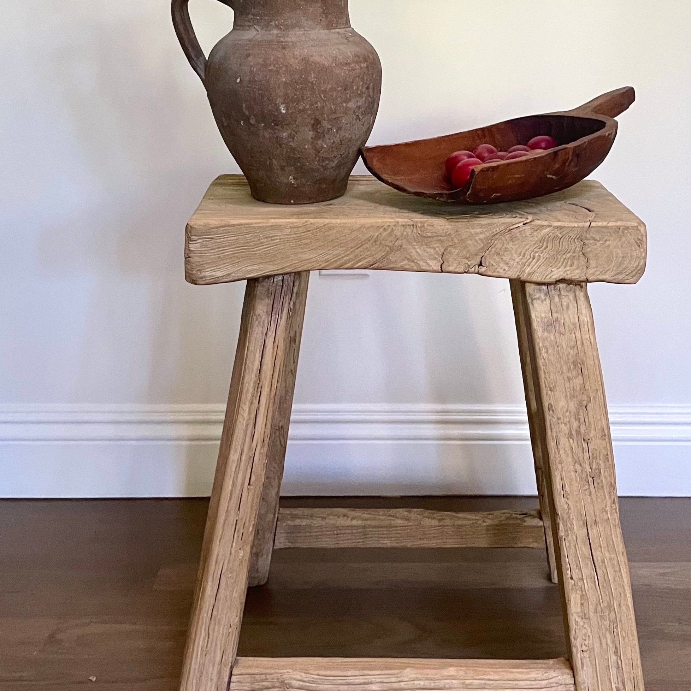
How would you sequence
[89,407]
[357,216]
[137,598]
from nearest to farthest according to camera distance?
[357,216] → [137,598] → [89,407]

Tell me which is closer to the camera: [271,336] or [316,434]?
[271,336]

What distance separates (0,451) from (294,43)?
0.99 metres

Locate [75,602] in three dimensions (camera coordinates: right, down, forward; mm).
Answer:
(-387, 368, 1391)

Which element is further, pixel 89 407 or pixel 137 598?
pixel 89 407

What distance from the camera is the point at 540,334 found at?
3.23 ft

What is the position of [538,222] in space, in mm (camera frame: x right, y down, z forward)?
(193, -123, 946)

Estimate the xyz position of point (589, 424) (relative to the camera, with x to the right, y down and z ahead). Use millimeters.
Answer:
(255, 83, 992)

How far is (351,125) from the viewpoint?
1030 mm

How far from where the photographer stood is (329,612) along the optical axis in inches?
53.1

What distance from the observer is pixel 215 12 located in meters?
1.44

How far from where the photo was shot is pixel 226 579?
3.40 ft

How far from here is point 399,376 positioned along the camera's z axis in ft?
5.27

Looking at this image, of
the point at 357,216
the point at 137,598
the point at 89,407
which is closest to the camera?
the point at 357,216

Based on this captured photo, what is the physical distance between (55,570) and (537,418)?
0.76 meters

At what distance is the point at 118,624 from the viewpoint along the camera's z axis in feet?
4.38

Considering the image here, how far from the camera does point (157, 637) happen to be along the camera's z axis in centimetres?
130

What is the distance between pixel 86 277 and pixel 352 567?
25.2 inches

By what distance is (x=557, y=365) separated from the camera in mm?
985

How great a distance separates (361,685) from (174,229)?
2.66 feet

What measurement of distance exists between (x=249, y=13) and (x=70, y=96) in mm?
586

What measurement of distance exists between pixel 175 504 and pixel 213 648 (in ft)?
2.10

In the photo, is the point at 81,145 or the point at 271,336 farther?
the point at 81,145
